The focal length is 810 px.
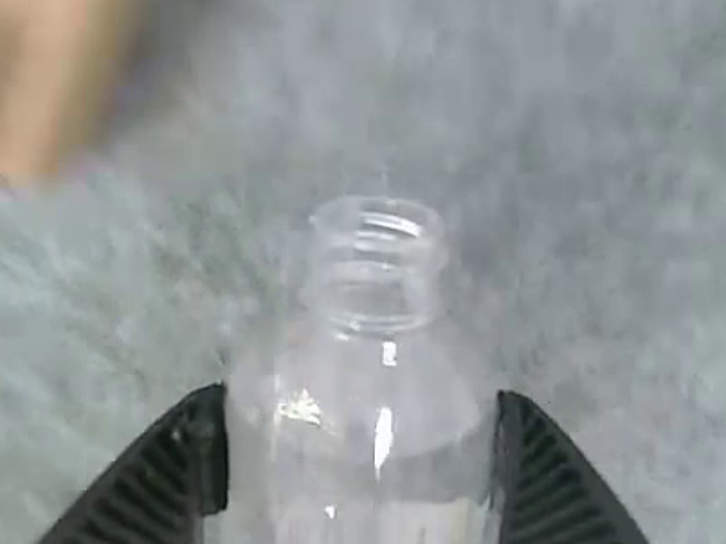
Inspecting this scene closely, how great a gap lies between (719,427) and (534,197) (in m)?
0.091

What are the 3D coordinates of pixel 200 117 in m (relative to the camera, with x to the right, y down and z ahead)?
(-0.039, -0.037, 0.197)

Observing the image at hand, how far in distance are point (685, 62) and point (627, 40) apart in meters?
0.017

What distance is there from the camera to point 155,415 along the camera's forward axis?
21.3cm

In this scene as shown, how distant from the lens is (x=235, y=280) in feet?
0.677

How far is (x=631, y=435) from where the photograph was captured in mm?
230

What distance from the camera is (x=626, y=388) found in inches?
8.90

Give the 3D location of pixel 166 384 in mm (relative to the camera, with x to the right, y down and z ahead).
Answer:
(-51, 29, 211)

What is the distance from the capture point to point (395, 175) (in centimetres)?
20.4

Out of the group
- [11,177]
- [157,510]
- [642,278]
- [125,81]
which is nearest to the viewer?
[157,510]

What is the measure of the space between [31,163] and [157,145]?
5.1cm

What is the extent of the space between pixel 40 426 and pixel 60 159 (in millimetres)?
77

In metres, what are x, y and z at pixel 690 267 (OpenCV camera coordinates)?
(0.089, -0.001, 0.219)

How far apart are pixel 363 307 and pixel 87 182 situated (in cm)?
7.3

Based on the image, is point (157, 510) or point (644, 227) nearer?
point (157, 510)

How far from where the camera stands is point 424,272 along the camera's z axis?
0.201m

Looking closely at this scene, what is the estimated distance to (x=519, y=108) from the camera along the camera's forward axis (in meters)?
0.203

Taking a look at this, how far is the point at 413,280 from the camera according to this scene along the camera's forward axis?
0.197 metres

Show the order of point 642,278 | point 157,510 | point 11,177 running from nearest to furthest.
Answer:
point 157,510
point 11,177
point 642,278

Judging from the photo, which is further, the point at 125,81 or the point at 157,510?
the point at 125,81

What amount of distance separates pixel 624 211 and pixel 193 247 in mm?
112

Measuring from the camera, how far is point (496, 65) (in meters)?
0.200
